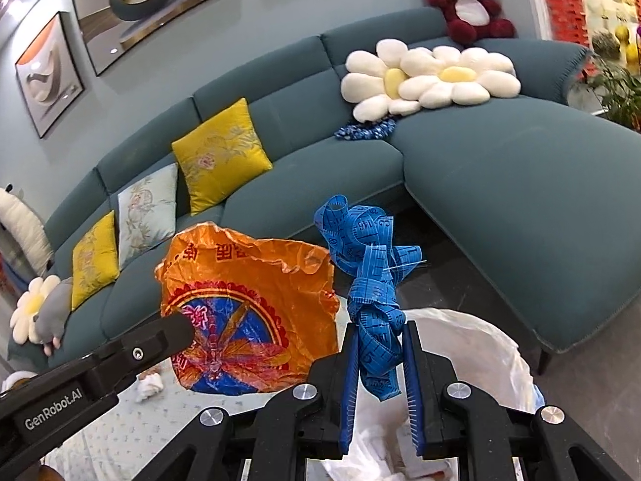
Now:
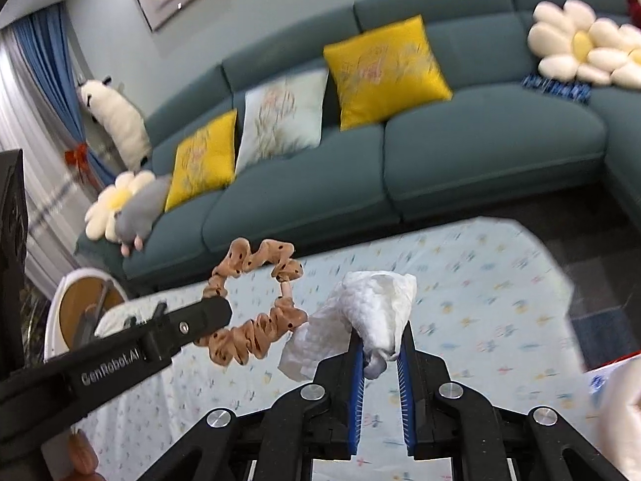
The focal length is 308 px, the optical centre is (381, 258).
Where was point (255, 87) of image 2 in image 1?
[124, 188]
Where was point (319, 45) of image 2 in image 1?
[168, 141]
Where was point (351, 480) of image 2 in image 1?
hidden
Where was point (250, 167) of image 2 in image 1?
[128, 262]
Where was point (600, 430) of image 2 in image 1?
hidden
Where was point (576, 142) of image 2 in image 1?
[371, 179]
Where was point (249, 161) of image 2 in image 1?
[127, 257]
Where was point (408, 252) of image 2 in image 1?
hidden
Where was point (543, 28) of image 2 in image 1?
[352, 78]
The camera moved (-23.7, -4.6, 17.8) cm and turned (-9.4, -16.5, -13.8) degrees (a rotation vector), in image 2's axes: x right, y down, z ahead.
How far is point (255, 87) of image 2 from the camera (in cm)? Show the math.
In image 1: (124, 188)
Lens distortion: too large to triangulate
Depth ~ 121.6 cm
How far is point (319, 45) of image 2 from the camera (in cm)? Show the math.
In image 1: (168, 141)
Lens distortion: too large to triangulate
Depth ~ 110.8 cm
